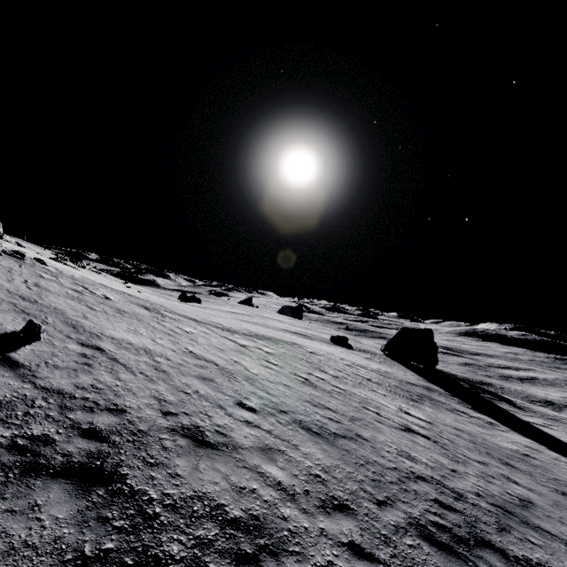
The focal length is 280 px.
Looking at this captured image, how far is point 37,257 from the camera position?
2348cm

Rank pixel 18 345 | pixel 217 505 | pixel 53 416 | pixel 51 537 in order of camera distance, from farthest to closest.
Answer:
1. pixel 18 345
2. pixel 53 416
3. pixel 217 505
4. pixel 51 537

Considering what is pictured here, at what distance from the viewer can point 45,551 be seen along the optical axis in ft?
12.4

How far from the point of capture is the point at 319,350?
1156 inches

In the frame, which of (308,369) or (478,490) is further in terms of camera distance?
(308,369)

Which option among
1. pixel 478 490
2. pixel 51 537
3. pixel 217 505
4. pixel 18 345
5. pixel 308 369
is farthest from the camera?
pixel 308 369

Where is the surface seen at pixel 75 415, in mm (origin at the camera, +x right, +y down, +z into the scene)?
(-4729, 3015, 6453)

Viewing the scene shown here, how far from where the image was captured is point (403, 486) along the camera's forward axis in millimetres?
8219

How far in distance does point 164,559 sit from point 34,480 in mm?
2531

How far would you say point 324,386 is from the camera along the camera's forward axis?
50.7 feet

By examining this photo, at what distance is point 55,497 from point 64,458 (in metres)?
0.89

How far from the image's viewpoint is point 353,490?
7254 millimetres

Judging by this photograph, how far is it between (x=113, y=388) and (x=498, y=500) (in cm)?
1268

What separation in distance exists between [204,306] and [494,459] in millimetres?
51152

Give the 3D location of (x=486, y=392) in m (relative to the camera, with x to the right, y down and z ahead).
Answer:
(25.44, 13.69, 35.47)

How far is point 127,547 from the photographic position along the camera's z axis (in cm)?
416

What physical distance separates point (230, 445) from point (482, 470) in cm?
1070

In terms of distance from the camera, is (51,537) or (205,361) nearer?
(51,537)

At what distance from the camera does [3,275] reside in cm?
1364

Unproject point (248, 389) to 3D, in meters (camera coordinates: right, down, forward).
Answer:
(-1.39, 4.22, 11.30)

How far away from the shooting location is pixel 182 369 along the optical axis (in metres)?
10.9

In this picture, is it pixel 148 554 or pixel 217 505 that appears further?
pixel 217 505

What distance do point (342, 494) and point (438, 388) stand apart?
28.1 m
